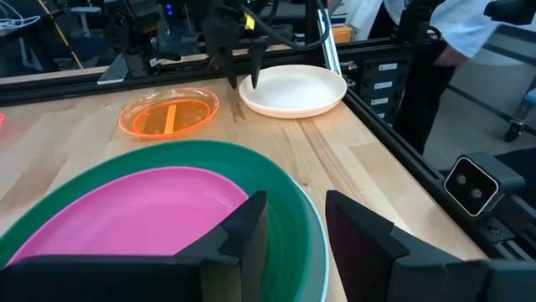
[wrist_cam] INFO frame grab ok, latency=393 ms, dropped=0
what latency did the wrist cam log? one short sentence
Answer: The logged latency was 393 ms.
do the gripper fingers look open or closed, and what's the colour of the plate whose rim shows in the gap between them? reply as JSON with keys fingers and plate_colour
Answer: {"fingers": "open", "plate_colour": "green"}
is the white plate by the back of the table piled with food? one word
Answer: No
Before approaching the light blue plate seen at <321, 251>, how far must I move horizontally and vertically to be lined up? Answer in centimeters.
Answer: right 3.0 / down 9.0
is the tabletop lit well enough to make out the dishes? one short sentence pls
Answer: Yes, the tabletop is bright enough to see the dishes clearly.
